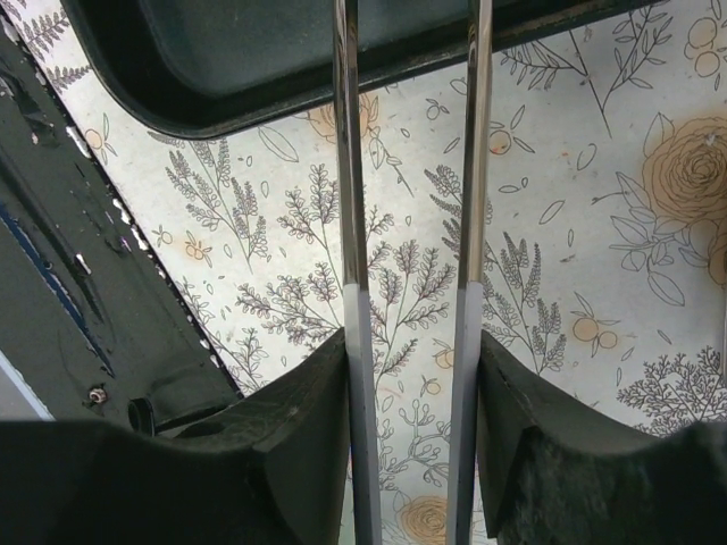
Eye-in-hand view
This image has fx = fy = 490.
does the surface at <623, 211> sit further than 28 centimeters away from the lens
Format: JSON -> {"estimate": false}
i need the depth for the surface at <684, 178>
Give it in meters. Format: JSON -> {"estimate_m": 0.17}
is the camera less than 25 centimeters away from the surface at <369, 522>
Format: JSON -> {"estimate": true}
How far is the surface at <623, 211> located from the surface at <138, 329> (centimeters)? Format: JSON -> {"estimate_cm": 24}
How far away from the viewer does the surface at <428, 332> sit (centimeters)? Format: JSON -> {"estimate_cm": 23}
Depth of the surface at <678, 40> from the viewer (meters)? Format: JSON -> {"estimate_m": 0.16}
